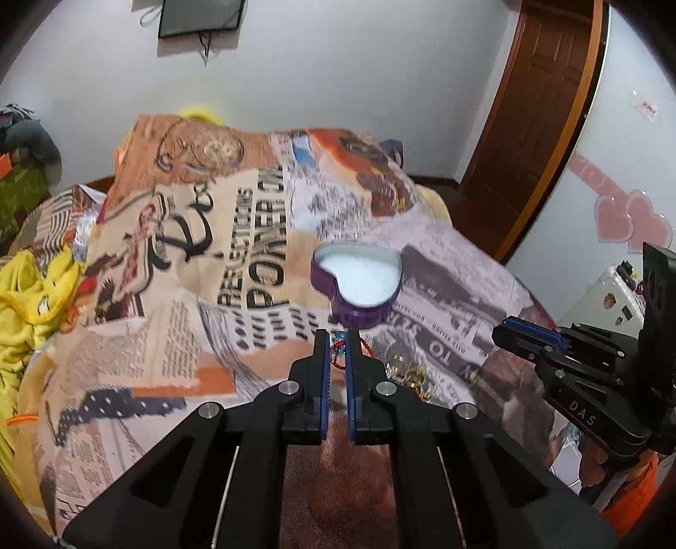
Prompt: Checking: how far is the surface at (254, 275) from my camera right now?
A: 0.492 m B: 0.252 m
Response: B

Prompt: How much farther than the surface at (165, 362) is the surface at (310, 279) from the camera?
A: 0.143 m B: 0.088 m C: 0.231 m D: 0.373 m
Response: A

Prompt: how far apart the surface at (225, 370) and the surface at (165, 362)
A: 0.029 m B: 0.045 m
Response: B

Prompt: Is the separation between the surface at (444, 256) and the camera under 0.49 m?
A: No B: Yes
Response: B

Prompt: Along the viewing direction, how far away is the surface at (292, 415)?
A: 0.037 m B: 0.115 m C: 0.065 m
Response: C

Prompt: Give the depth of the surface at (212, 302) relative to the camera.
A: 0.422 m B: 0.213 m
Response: B

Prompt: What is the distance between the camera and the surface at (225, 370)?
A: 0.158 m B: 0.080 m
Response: A

